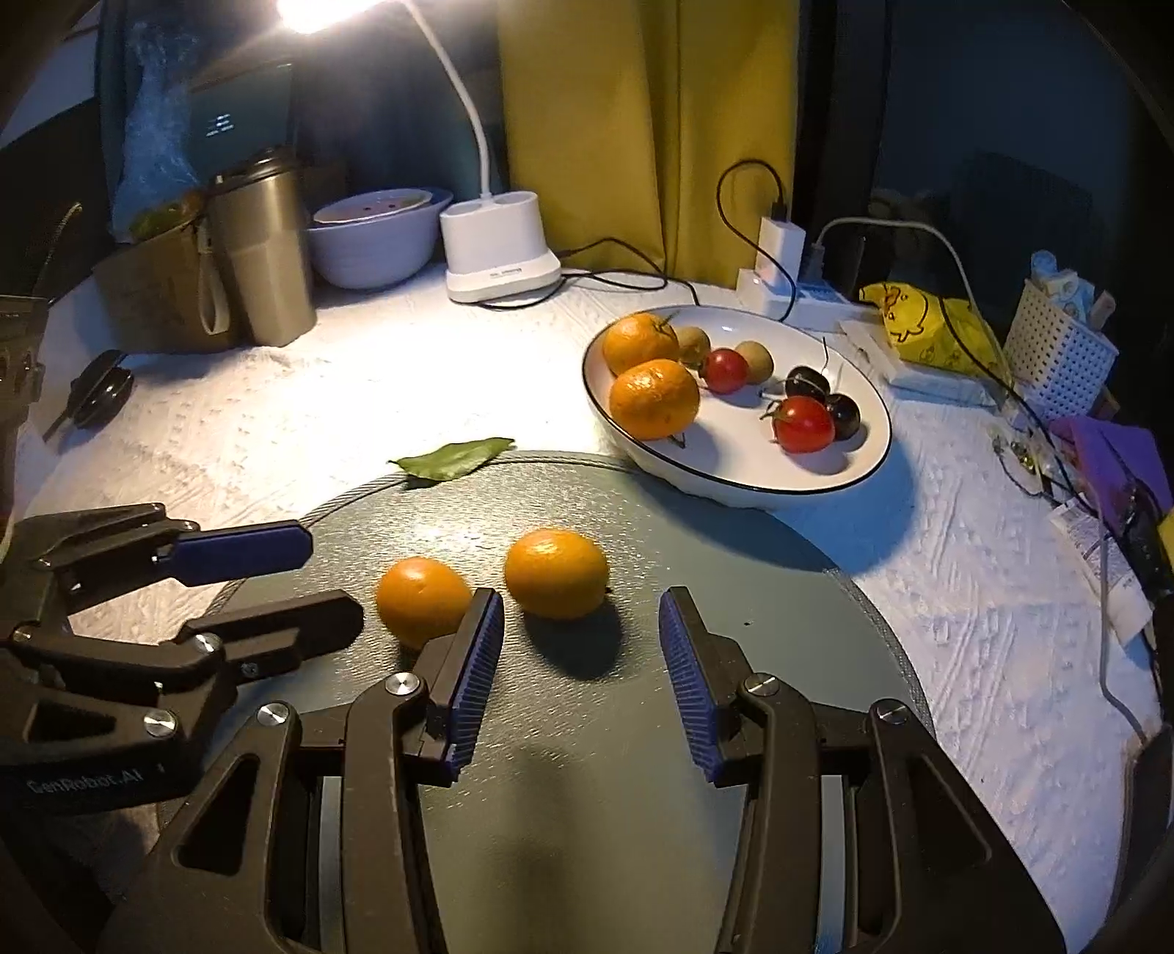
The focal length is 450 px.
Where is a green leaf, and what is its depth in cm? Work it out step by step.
Location: (450, 461)
Endpoints: (409, 474), (513, 443)
Size in the image = sqrt((513 - 409)^2 + (474 - 443)^2) = 109 px
Physical size ≈ 5.5 cm
Distance = focal length * physical size / size in the image = 450 * 5.5 / 109 = 22.7 cm
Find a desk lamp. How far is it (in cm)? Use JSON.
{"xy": [499, 253], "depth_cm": 36.8}
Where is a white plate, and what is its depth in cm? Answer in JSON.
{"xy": [731, 461], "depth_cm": 21.7}
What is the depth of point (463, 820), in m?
0.109
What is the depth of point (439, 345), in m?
0.306
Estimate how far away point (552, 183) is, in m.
0.359
